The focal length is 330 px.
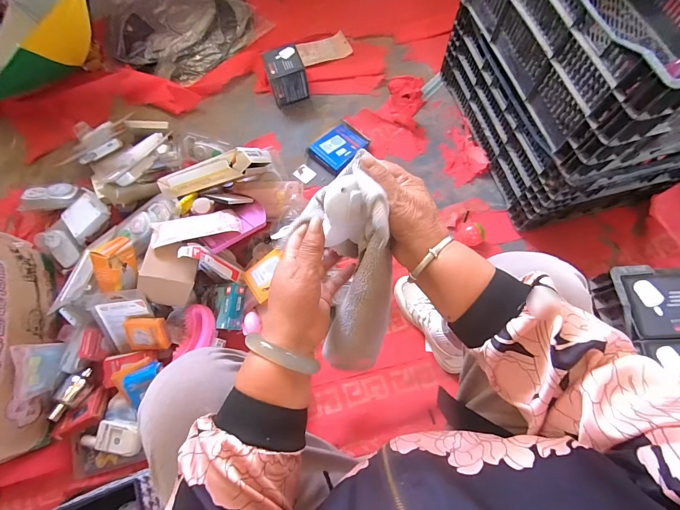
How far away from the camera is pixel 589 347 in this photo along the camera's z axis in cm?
26.2

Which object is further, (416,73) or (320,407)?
(416,73)

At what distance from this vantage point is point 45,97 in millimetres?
1056

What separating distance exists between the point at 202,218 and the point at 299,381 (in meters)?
0.597

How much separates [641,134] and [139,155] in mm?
1033

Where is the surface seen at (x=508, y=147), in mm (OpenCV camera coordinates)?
(424, -272, 833)

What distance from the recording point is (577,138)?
0.624 m

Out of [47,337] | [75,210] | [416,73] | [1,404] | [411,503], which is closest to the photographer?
[411,503]

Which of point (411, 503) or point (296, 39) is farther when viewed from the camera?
point (296, 39)

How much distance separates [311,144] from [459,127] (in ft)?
1.494

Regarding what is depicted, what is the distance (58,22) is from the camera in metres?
0.886

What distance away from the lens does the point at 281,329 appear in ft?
0.960

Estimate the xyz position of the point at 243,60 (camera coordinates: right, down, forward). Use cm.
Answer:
(-32.0, -64.4, 109.8)

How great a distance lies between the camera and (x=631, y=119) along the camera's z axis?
0.514 meters

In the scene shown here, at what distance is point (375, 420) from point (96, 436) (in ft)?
1.954

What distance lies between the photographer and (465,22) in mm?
880

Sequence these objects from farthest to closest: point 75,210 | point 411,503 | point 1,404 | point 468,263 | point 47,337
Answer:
point 75,210, point 47,337, point 1,404, point 468,263, point 411,503

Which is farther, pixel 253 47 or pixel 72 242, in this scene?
pixel 253 47

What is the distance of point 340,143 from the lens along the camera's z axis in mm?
974

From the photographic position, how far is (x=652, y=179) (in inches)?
30.85

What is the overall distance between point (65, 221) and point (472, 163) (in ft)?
3.604

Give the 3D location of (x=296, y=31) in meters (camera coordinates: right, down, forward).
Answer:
(-0.157, -0.808, 1.197)

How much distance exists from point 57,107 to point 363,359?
1344mm
